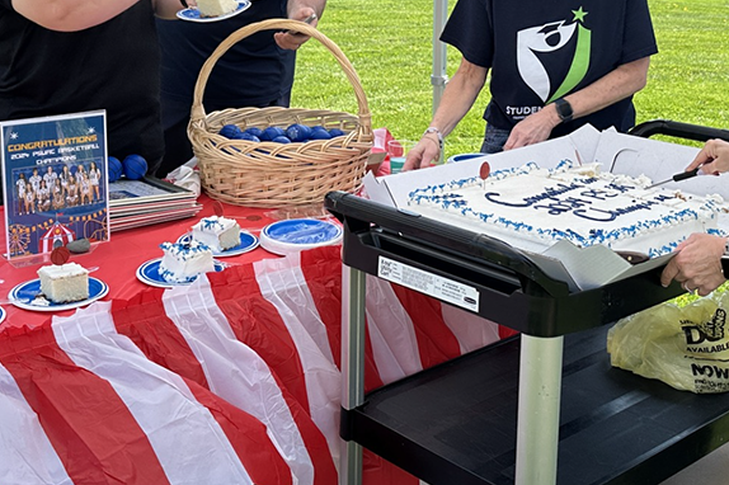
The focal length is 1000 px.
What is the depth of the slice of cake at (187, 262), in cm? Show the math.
Edges: (159, 266), (216, 266)
True size ≈ 10.4 cm
Apparent size = 216 − 159 = 57 px
Distance from the camera = focal length × true size ÷ apparent size = 1000 × 10.4 ÷ 57 = 182.5 cm
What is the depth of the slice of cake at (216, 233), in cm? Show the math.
Edges: (191, 232), (241, 232)
True size ≈ 9.9 cm
Apparent size = 241 − 191 = 50 px
Distance from the camera = focal length × true size ÷ apparent size = 1000 × 9.9 ÷ 50 = 198.0 cm
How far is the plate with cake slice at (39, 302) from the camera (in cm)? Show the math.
Edges: (8, 295), (108, 293)
True size ≈ 17.3 cm
Apparent size = √((108 − 8)² + (295 − 293)²) = 100 px
Distance from the camera = focal length × true size ÷ apparent size = 1000 × 17.3 ÷ 100 = 173.0 cm
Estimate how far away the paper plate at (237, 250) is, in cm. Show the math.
Edges: (179, 242), (257, 237)
True size ≈ 15.9 cm
Apparent size = √((257 − 179)² + (242 − 237)²) = 78 px
Distance from the camera = focal length × true size ÷ apparent size = 1000 × 15.9 ÷ 78 = 203.8 cm
